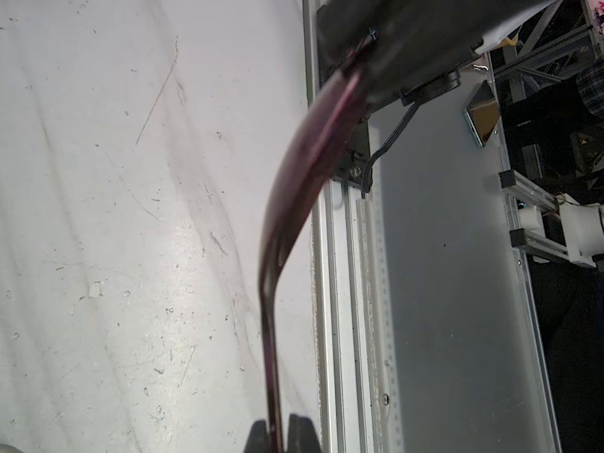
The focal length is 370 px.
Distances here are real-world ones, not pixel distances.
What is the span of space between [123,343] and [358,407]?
23.3cm

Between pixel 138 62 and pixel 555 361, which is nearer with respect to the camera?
pixel 138 62

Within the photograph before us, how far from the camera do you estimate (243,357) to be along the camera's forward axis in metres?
0.280

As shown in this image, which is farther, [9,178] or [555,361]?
[555,361]

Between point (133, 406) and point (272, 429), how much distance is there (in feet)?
0.553

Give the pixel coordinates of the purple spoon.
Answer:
(292,187)

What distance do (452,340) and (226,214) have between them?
0.365 m

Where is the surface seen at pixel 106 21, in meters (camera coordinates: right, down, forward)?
(-0.135, -0.132, 0.247)

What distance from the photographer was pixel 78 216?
8.44 inches

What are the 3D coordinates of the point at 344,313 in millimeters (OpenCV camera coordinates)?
(41, 79, 373)

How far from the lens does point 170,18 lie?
28.6 cm

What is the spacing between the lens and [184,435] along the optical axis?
23.7 centimetres

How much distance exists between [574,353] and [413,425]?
48.9 cm

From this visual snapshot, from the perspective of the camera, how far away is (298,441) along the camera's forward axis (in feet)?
0.246

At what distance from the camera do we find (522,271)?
2.471 feet

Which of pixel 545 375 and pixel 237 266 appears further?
pixel 545 375

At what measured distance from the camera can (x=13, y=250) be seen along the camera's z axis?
0.188m

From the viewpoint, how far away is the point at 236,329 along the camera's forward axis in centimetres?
28.0
